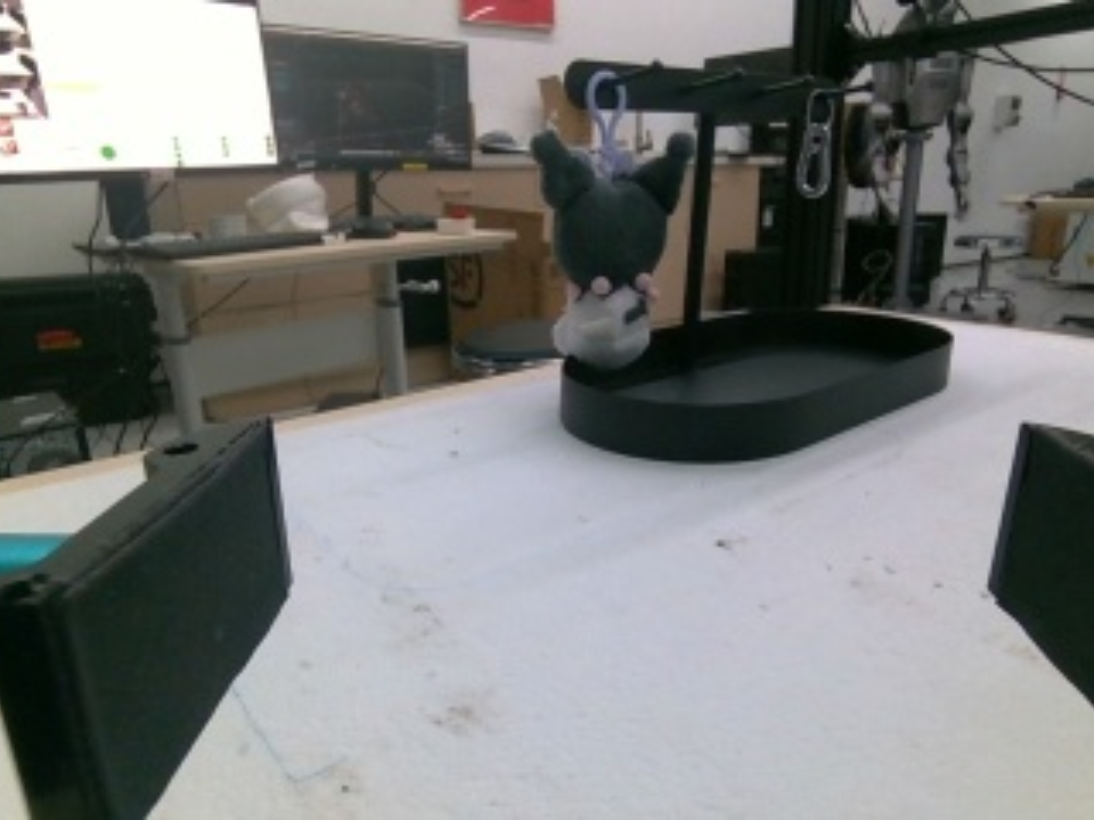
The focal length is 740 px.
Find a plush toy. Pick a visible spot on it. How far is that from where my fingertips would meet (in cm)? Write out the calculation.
Where the fingertips would meet: at (628, 459), depth ≈ 11.4 cm
Plush toy: at (610, 210), depth ≈ 40.6 cm
Forward = object depth − fingertip depth = 40.6 − 11.4 = 29.2 cm
Right of the fingertips ≈ 1.5 cm
Down from the fingertips ≈ -11.7 cm
Distance = √(forward² + right² + down²) = √(29.2² + 1.5² + (-11.7)²) = 31.5 cm
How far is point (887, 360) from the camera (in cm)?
54.2
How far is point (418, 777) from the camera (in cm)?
17.7
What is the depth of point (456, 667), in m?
0.216
